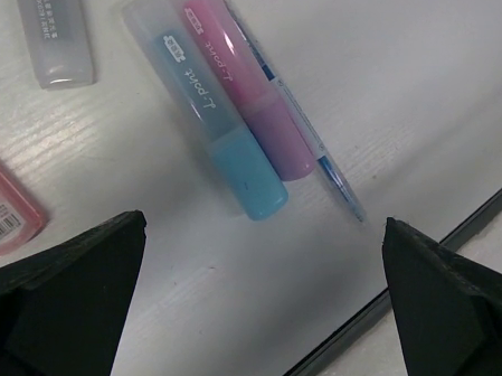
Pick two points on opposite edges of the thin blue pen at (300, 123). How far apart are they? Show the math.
Physical span ≈ 13.9 cm
Edges: (224, 2), (363, 222)
Span in pixels = √((363 − 224)² + (222 − 2)²) = 260 px
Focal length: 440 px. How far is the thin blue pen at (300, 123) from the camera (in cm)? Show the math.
Depth = focal length × physical span / span in pixels = 440 × 13.9 / 260 = 23.5 cm
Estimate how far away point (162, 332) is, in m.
0.22
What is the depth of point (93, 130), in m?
0.20
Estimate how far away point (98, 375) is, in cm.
11.5
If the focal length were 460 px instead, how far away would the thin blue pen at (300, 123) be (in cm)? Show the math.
Depth = focal length × physical span / span in pixels = 460 × 13.9 / 260 = 24.6 cm
